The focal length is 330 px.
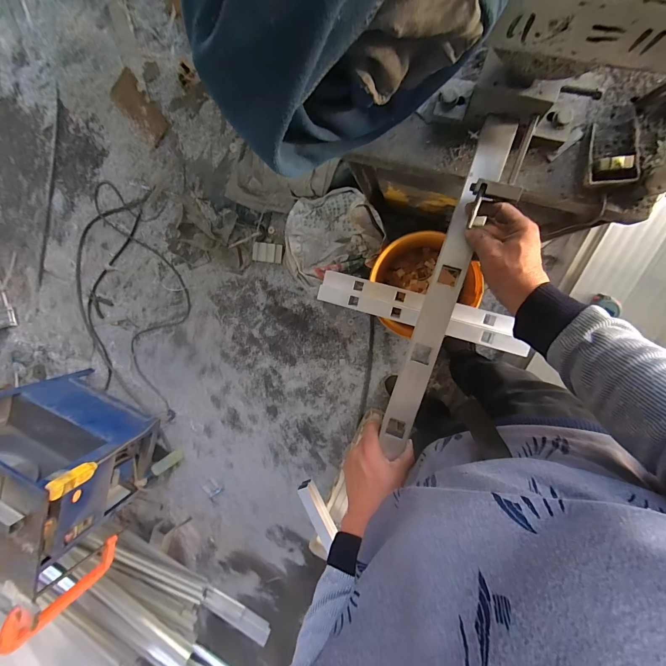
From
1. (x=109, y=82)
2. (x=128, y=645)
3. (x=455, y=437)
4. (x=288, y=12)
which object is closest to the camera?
(x=288, y=12)

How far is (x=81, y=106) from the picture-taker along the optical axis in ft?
4.502

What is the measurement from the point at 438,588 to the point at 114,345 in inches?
67.16

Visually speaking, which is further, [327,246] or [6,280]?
[6,280]

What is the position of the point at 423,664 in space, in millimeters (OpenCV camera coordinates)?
(51, 186, 184)

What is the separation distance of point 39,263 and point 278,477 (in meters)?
1.491

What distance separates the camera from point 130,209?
4.576 feet

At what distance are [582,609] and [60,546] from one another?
1.545 meters

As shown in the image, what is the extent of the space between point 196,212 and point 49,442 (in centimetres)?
102.2

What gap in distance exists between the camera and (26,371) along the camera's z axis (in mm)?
1611

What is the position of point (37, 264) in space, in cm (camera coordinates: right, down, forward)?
(-138.1, -32.1, 153.4)

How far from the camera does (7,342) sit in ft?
5.285

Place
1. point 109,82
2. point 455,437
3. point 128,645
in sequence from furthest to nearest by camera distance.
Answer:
point 128,645 → point 109,82 → point 455,437

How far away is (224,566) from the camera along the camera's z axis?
5.156 feet

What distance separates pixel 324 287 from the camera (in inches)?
34.13

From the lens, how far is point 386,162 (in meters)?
0.520

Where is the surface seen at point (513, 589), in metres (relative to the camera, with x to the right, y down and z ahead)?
(0.103, 0.146, 0.187)

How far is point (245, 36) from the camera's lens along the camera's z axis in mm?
181

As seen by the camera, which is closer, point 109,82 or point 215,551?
point 109,82

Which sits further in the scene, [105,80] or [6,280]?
[6,280]

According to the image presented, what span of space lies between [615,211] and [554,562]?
0.484 meters

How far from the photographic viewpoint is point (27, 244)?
1518 millimetres

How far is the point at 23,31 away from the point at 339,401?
79.45 inches
